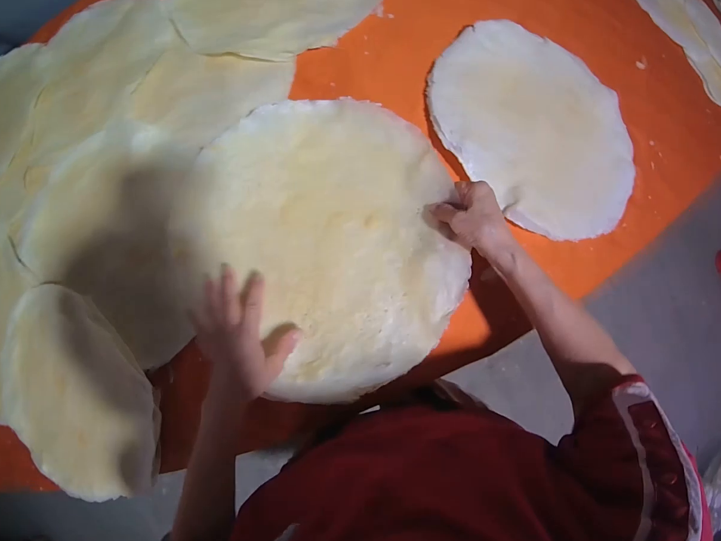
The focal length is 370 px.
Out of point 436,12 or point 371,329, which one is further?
point 436,12

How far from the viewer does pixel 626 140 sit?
0.47 m

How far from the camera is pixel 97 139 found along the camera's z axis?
16.97 inches

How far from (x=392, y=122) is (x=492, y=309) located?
0.28m

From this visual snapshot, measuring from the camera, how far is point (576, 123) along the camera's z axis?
1.499 feet

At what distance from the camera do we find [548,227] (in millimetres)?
465

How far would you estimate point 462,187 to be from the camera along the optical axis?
1.313 ft

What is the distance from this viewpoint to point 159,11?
1.483 ft

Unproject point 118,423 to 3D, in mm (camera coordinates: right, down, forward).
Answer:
(-330, 225, 400)

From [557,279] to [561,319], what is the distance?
0.18 meters

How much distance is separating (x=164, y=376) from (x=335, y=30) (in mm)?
557

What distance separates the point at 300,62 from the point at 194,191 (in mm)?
241

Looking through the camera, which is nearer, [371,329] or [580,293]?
[371,329]

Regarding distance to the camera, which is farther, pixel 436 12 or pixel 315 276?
pixel 436 12

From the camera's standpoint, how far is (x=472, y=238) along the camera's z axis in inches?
14.74

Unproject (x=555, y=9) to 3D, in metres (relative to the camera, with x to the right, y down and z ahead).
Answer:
(0.416, -0.510, 0.526)

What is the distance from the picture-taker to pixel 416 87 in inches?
18.92

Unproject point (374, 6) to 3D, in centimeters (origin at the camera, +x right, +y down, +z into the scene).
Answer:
(3.4, -41.9, 47.7)

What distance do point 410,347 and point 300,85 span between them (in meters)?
0.38

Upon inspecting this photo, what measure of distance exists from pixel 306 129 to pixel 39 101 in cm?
53.7

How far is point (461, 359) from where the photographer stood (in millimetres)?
460
